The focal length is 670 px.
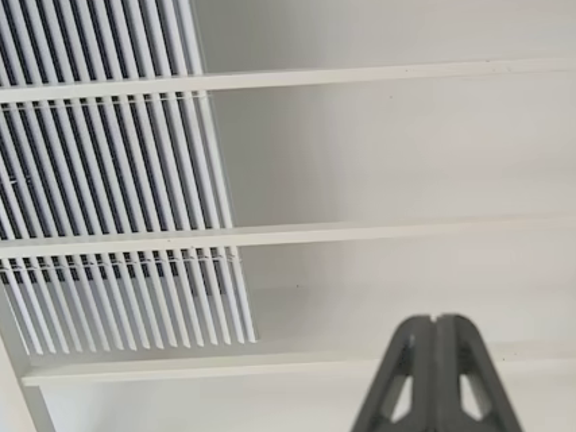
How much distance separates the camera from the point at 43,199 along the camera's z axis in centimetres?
93.1

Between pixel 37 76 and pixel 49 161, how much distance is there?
0.104 meters

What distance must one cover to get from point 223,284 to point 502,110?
1.609 feet

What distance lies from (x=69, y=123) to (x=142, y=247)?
17.4 cm

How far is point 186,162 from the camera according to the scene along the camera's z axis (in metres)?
0.881

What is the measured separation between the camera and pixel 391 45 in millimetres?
977

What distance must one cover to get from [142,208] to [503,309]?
0.613m

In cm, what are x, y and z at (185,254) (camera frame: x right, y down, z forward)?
(-13.3, 5.4, 93.8)

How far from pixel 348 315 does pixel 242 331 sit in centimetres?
22.1

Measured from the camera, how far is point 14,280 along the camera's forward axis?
985mm

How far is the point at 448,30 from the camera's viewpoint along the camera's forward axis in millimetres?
956

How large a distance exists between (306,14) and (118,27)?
271 mm

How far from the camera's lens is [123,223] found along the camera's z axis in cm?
92.7

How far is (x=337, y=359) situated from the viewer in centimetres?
89.8

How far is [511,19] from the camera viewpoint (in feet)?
3.065

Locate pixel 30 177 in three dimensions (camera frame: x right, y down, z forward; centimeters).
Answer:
(-32.0, -4.6, 92.2)

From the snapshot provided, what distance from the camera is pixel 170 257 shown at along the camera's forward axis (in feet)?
3.101

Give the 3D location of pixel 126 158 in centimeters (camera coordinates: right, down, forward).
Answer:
(-19.6, -7.0, 89.4)
